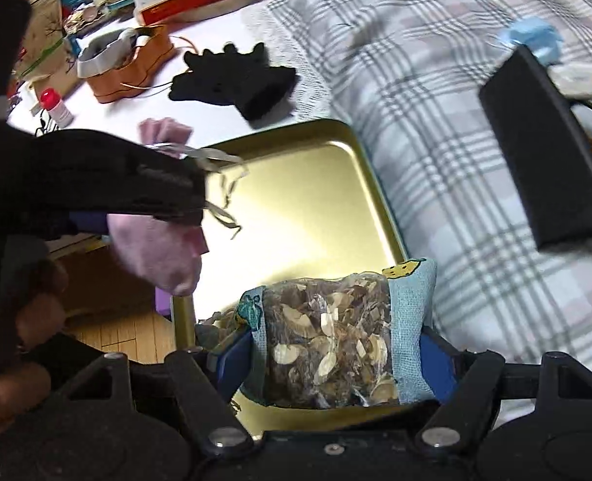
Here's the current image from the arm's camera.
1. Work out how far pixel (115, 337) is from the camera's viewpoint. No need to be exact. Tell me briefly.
Somewhere near 0.64 m.
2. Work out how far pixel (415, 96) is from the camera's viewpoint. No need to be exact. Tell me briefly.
Somewhere near 0.31 m.
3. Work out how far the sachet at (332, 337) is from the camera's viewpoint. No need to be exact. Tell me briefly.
Somewhere near 0.13 m.
